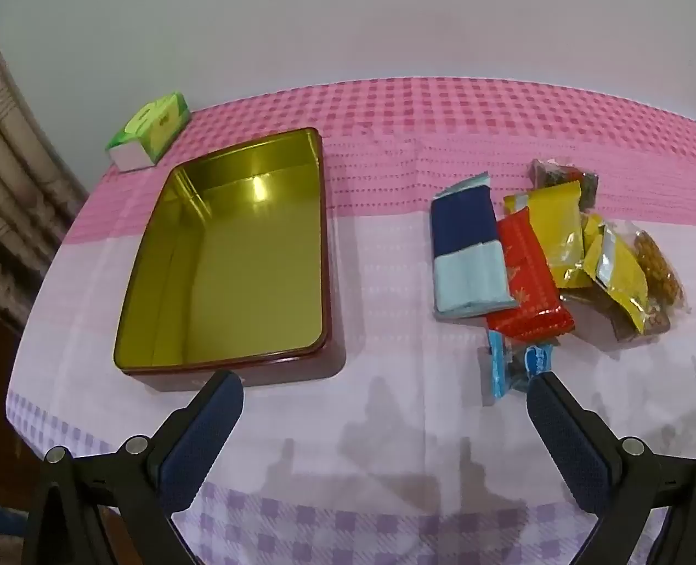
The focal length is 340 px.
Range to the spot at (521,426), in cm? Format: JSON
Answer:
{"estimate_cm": 18.3}
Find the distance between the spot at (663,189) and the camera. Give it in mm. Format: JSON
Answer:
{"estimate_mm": 254}
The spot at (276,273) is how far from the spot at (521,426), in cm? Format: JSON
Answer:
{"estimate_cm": 22.3}
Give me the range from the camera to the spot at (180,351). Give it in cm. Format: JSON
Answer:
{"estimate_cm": 26.0}
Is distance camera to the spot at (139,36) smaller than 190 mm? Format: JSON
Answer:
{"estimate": false}
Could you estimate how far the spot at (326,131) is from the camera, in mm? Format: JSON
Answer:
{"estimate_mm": 388}
